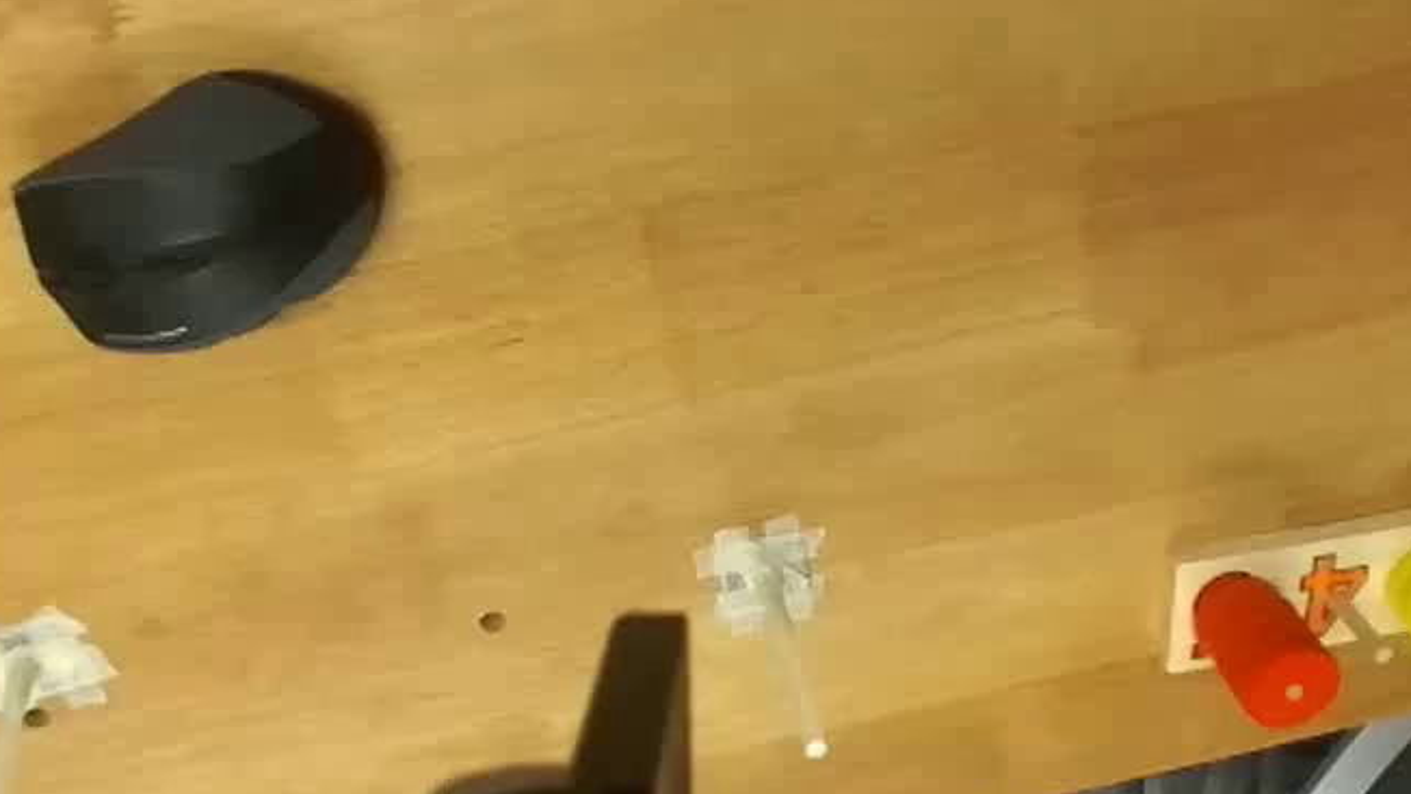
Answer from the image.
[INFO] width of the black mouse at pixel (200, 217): 6.5 cm
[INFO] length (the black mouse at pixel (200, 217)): 10.2 cm
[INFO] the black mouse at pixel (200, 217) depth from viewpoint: 43.6 cm
